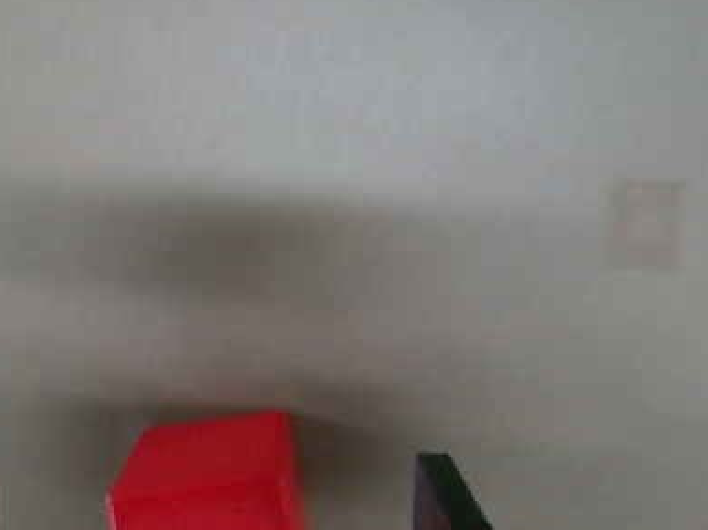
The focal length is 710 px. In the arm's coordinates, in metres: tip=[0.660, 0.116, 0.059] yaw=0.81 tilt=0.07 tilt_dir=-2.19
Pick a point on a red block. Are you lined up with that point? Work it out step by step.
Red block: pixel (202, 499)
Where the gripper would land: (235, 365)
Error right in the picture ≈ -0.005 m
Error up in the picture ≈ -0.020 m
Picture right, in the arm's axes = (cos(yaw), sin(yaw)) = (cos(0.81), sin(0.81)) = (0.689, 0.724)
Picture up, in the arm's axes = (-sin(yaw), cos(yaw)) = (-0.724, 0.689)
Move = error right · picture right + error up · picture up = -0.005 · (0.689, 0.724) + (-0.020) · (-0.724, 0.689) = (0.011, -0.017) m
New position = tip + move = (0.660, 0.116) + (0.011, -0.017) = (0.671, 0.099) m
Distance to move = √(0.011² + (-0.017)²) = 0.02025 m
Lined up (within 0.02 m)? 0.02025 ≥ 0.02, so no
